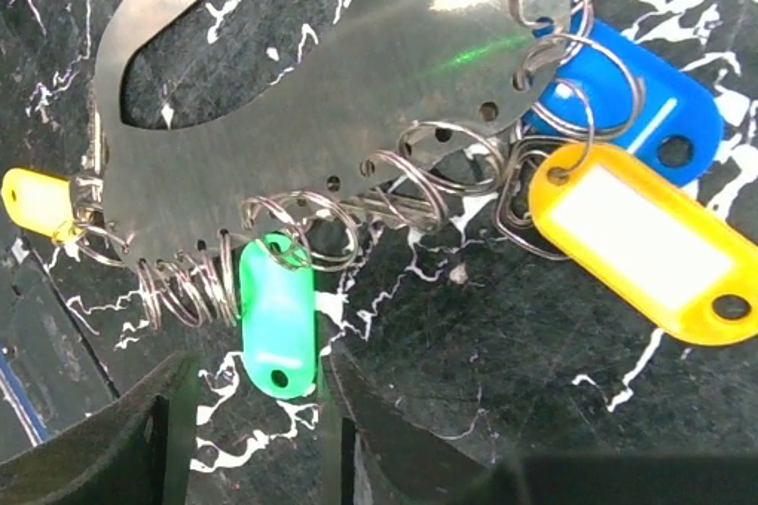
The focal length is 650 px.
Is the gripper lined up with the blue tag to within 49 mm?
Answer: no
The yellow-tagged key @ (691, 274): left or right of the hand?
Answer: right
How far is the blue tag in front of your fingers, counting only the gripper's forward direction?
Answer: 12 mm
